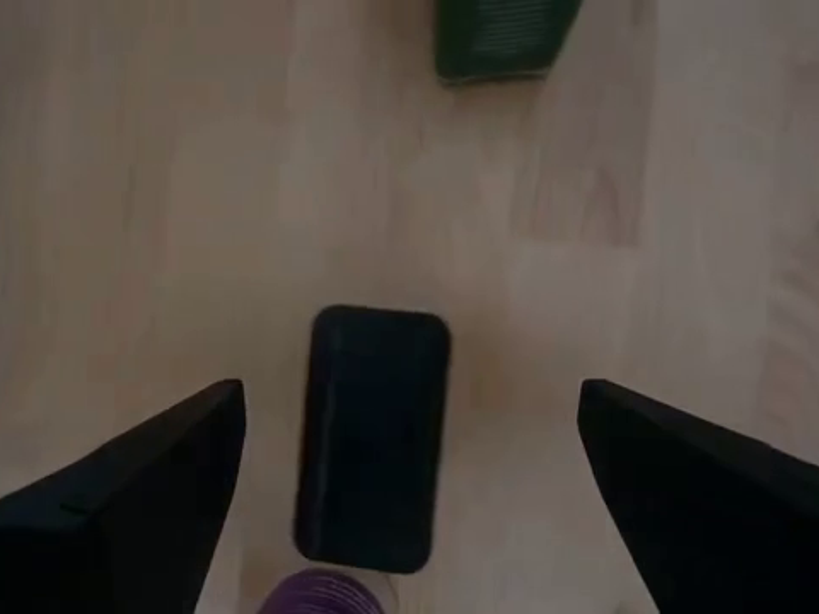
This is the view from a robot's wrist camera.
| the dark olive tin at (372, 434) along-axis distance ahead of gripper | 7.1 cm |
| sideways move to the dark olive tin at (372, 434) | left: 0.7 cm |
| Tool tip up/down in camera frame to the dark olive tin at (372, 434) | down |
